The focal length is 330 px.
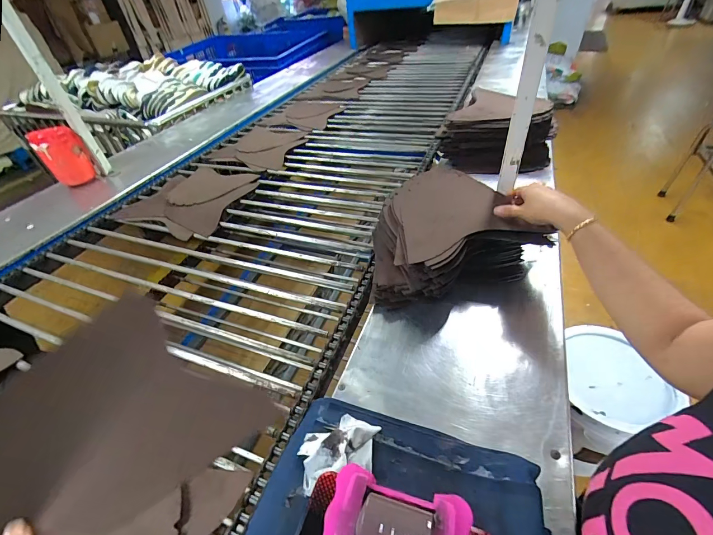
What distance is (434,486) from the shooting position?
368 millimetres

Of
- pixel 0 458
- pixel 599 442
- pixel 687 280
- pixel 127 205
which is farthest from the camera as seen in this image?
pixel 687 280

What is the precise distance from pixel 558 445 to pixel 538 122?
0.74 m

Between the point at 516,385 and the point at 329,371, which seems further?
the point at 329,371

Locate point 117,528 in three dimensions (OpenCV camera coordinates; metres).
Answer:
(-0.263, 0.287, 0.365)

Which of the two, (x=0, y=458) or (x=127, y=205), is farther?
(x=127, y=205)

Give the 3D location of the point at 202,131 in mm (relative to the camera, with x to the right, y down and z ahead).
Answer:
(-664, -583, 1422)

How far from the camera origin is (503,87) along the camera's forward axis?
1588 millimetres

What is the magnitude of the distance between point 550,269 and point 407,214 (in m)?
0.26

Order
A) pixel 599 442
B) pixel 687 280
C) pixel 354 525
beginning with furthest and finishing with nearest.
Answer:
pixel 687 280
pixel 599 442
pixel 354 525

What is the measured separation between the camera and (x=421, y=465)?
0.39 meters

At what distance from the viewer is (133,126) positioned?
1.43 meters

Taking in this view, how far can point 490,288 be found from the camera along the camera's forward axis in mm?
581

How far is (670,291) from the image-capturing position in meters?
0.38

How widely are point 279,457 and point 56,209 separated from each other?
1.09 meters

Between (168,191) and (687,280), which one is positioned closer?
(168,191)

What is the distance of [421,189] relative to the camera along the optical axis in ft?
2.13

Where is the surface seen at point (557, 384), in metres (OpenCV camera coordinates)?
(0.272, 0.158, 0.447)

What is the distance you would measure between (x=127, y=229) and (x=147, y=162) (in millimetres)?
479

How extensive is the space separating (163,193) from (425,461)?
98.5cm

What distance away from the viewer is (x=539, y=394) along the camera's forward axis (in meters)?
0.44

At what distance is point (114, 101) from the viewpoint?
60.30 inches

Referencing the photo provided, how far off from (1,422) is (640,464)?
1.980ft
